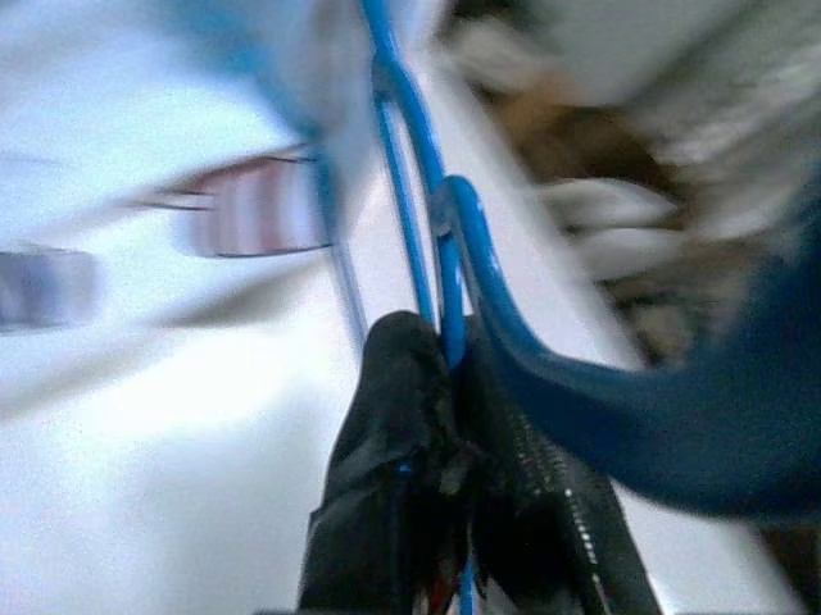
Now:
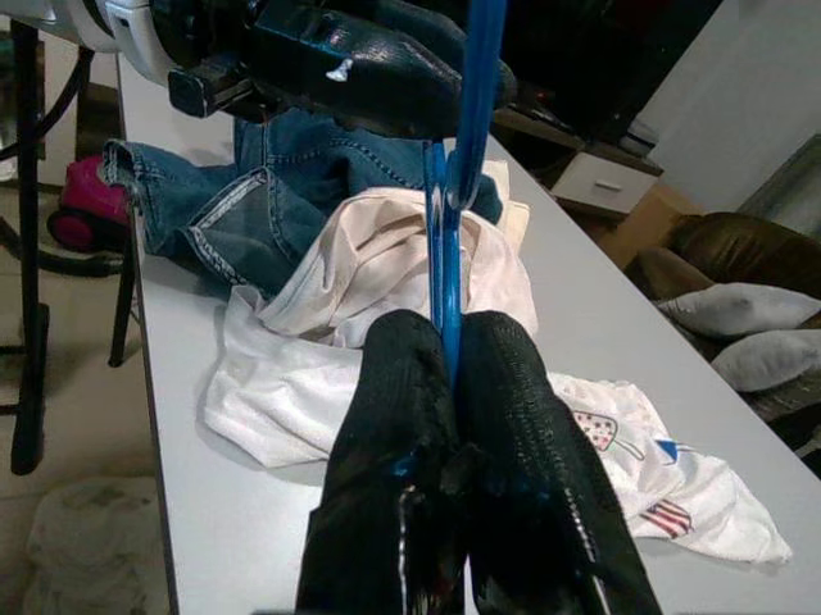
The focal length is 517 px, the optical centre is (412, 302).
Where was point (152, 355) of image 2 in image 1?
out of view
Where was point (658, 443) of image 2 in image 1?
hidden
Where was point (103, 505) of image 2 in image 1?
out of view
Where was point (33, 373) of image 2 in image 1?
out of view
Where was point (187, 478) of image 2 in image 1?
out of view
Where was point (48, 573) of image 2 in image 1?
out of view
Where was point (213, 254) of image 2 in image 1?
out of view
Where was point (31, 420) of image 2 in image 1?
out of view
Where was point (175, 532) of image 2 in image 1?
out of view
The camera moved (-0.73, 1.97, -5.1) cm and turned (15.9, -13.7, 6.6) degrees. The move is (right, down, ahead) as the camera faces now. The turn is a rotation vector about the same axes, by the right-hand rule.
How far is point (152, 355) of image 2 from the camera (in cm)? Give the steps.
Match in image 1: out of view, so can't triangulate
Depth ≈ 31.6 cm
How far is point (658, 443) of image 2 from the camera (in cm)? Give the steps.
Match in image 1: hidden, so can't triangulate
Depth ≈ 46.4 cm
